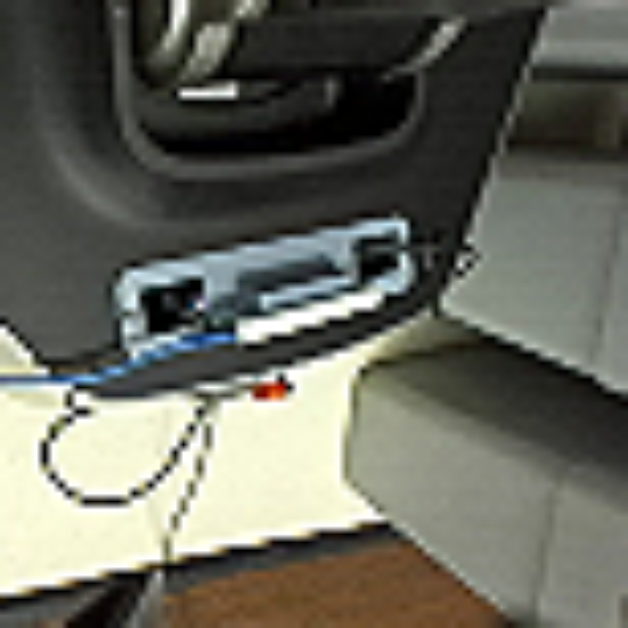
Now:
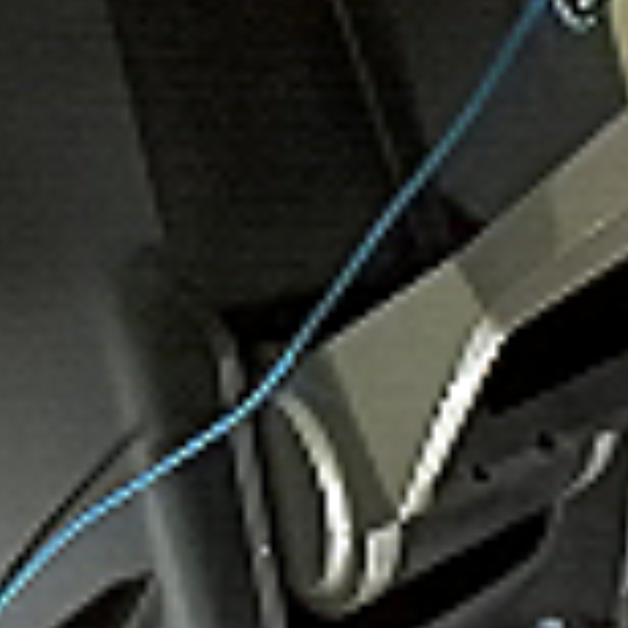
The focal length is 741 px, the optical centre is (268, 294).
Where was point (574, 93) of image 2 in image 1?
out of view
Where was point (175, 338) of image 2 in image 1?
out of view
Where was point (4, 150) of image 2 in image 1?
out of view
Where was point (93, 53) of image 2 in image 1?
out of view
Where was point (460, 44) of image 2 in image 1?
out of view
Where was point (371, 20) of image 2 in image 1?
out of view
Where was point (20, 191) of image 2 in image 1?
out of view
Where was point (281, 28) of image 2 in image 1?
out of view
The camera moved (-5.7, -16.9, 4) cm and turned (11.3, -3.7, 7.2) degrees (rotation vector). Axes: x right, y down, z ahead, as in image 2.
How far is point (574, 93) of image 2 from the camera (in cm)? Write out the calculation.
In image 1: out of view, so can't triangulate
Depth by eye ≈ 54.8 cm
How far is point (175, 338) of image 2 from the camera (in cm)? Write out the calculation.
In image 1: out of view, so can't triangulate
Depth by eye ≈ 33.6 cm
